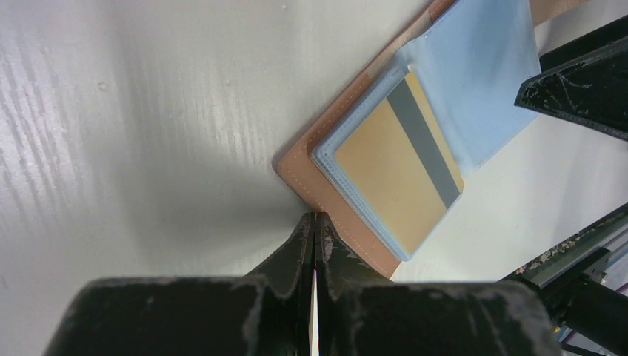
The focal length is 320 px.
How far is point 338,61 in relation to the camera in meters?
0.137

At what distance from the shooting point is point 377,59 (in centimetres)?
14.7

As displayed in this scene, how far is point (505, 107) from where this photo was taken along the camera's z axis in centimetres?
18.8

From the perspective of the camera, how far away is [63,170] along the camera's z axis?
9.9 cm

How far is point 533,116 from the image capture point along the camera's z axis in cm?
21.1

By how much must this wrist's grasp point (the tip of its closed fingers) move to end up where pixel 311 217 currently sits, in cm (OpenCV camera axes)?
(-0.1, -0.2, -1.5)

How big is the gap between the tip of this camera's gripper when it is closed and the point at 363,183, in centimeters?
2.8

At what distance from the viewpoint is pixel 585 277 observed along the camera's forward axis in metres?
0.372

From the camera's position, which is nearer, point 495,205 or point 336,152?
point 336,152

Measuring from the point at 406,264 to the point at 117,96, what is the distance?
0.180 m

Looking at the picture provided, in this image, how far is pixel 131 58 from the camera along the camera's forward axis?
0.325 feet

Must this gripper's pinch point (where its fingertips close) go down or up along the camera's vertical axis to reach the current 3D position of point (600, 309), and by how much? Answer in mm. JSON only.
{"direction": "down", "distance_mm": 123}

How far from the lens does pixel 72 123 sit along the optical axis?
0.316 feet

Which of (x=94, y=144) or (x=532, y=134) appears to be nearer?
(x=94, y=144)

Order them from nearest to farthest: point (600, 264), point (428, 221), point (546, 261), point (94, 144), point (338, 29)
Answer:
point (94, 144), point (338, 29), point (428, 221), point (546, 261), point (600, 264)

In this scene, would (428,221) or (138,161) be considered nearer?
(138,161)

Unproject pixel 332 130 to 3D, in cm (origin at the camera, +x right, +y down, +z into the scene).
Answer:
(0.6, -2.1, 13.8)

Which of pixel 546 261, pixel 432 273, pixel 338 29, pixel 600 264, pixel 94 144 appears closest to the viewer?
pixel 94 144

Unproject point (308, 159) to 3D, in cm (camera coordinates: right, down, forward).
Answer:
(-0.5, -0.9, 14.0)

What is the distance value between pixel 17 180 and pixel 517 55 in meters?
0.227

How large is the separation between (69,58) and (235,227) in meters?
0.080

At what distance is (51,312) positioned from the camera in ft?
0.356

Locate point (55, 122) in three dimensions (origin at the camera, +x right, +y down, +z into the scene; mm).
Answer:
(-78, -17, 94)

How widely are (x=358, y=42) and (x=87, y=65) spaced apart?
0.101m

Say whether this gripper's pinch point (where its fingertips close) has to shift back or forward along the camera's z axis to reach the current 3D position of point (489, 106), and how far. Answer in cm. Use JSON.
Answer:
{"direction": "forward", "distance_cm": 3.2}

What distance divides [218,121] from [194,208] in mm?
35

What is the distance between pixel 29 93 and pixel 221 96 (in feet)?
0.176
